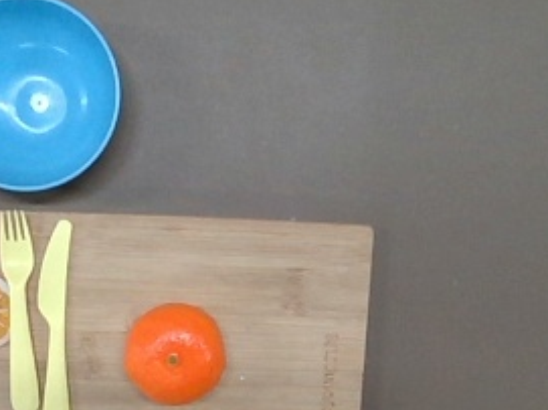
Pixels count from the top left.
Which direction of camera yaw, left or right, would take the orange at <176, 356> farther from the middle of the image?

right

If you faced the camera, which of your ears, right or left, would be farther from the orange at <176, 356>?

left

